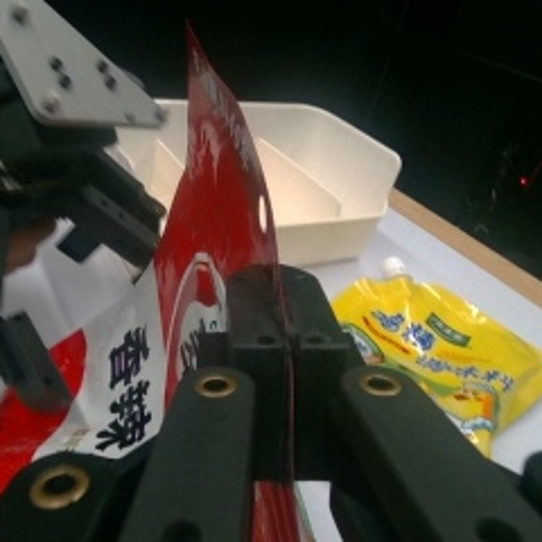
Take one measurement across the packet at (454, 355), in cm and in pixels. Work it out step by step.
True size ≈ 13.6 cm
Opposite edges: (358, 280), (523, 410)
Size in the image = √((523 - 358)² + (410 - 280)²) = 210 px
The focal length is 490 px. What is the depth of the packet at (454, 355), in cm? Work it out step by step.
Distance = focal length × true size / size in the image = 490 × 13.6 / 210 = 31.7 cm
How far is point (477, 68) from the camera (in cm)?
137.7
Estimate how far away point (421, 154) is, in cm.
157.1
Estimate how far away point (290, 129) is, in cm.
48.1
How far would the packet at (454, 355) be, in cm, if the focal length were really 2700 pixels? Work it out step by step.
Distance = focal length × true size / size in the image = 2700 × 13.6 / 210 = 174.9 cm
